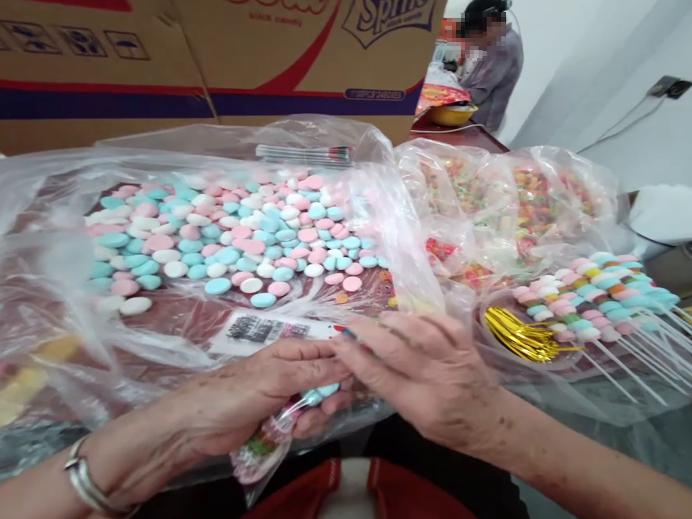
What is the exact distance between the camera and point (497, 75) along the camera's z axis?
1.146 m

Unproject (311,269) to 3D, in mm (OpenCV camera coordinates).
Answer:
(-45, 17, 368)

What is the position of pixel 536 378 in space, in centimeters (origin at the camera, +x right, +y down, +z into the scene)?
(20.3, 17.0, 25.1)

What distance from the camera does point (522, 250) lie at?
0.379 meters

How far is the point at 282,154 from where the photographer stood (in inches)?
16.43

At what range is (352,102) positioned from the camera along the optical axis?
1.594 ft

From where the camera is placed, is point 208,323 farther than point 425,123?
No

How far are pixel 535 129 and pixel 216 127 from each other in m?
1.989

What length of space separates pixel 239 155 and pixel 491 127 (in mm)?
1830

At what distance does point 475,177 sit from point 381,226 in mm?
304

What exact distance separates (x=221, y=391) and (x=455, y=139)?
1.042 m

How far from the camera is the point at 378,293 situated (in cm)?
34.9

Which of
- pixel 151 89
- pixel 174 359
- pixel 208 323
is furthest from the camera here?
pixel 151 89

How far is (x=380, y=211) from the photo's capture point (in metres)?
0.333

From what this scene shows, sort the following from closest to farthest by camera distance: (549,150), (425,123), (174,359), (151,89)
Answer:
1. (174,359)
2. (151,89)
3. (549,150)
4. (425,123)

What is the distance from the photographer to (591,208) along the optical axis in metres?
0.397

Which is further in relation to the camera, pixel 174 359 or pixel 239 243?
pixel 239 243

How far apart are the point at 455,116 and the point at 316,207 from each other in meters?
0.866

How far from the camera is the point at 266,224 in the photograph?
1.157 ft

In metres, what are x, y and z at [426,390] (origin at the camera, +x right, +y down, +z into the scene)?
(0.051, 0.109, 0.160)

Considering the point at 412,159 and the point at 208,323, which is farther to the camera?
the point at 412,159

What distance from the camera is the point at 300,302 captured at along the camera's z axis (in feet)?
1.081

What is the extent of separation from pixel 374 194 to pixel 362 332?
0.836 feet
